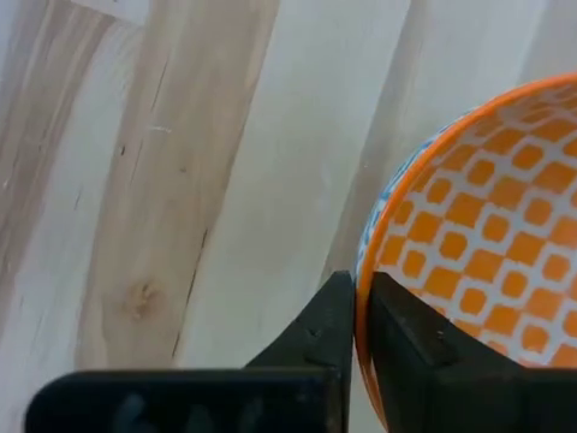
Where along the depth axis is the small bowl near column 537, row 229, counting from the camera? Use a full sentence. The small bowl near column 537, row 229 is at a depth of 0.130 m.
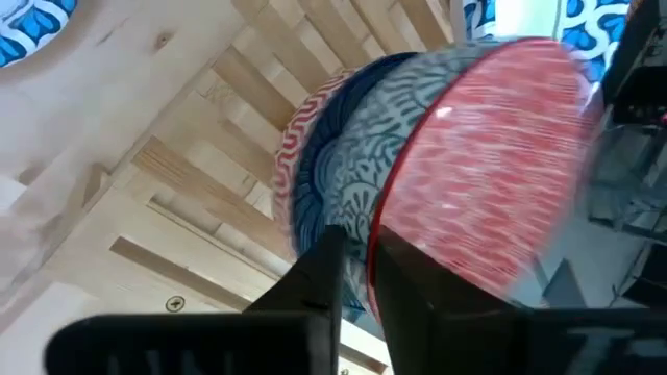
Where along the depth axis is the point at column 291, row 211, counting from the camera? Use a full sentence. The point at column 291, row 211 is at a depth of 0.122 m.
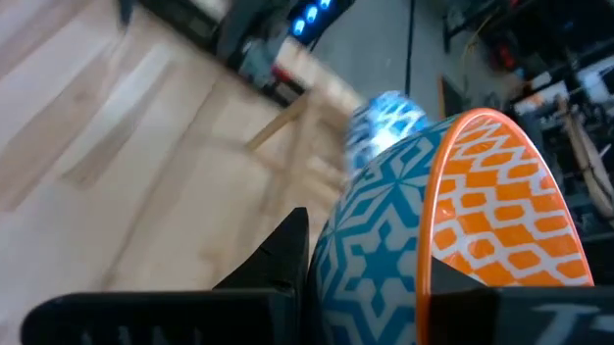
Where along the depth axis is the small bowl near column 483, row 212, counting from the camera? Use a full sentence. The small bowl near column 483, row 212 is at a depth of 0.138 m.
